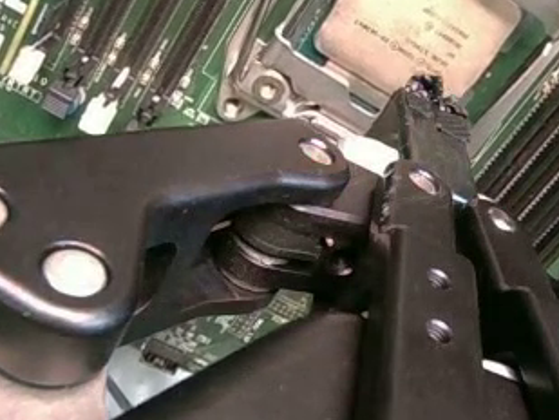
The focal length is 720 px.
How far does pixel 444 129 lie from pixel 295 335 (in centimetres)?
8.1

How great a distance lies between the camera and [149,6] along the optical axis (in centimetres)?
18.4

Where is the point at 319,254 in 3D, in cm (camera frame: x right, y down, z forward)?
(0.7, 0.7, 11.6)

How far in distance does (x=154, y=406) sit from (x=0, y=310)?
1.6cm

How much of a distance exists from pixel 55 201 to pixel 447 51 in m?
0.126

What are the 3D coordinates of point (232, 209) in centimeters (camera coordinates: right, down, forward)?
(-0.6, 0.0, 10.0)

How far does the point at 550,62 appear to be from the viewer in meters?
0.187

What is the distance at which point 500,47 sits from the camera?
0.178 meters

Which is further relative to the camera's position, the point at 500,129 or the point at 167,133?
the point at 500,129

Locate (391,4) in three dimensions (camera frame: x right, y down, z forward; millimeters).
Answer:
(28, -51, 174)

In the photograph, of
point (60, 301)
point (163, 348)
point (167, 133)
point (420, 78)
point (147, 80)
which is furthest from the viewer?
point (163, 348)

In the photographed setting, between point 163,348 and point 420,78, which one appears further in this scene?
point 163,348

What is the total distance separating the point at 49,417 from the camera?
7.0 cm

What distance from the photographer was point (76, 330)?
69 millimetres

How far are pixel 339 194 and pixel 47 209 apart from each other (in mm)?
50

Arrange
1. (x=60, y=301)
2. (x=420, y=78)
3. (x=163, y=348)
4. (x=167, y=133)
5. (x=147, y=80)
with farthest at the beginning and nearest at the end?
(x=163, y=348), (x=147, y=80), (x=420, y=78), (x=167, y=133), (x=60, y=301)

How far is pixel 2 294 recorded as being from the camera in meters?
0.068

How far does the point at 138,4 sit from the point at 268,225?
97mm

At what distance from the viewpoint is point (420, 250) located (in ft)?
0.322

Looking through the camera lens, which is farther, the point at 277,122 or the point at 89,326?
the point at 277,122

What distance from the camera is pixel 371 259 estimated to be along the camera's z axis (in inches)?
4.09

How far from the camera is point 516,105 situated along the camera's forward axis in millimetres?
193
